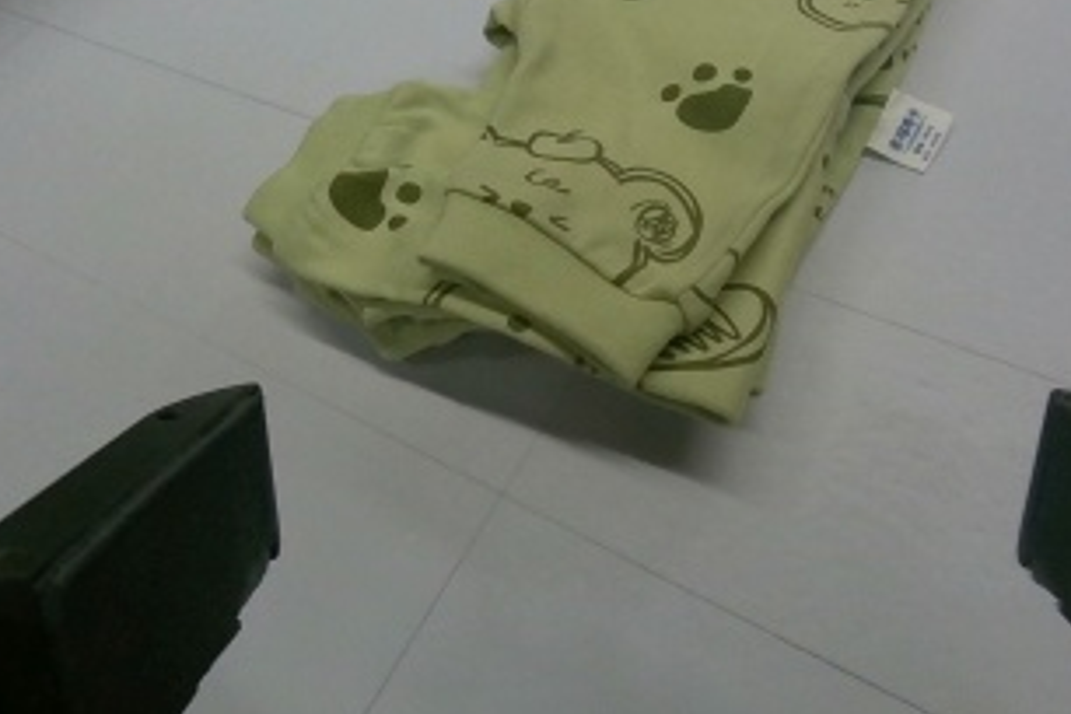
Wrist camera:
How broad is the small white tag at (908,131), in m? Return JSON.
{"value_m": 0.02}
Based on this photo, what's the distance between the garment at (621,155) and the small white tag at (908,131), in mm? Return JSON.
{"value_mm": 98}
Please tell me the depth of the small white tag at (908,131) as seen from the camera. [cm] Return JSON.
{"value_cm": 24}
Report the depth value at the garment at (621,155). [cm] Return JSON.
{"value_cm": 22}
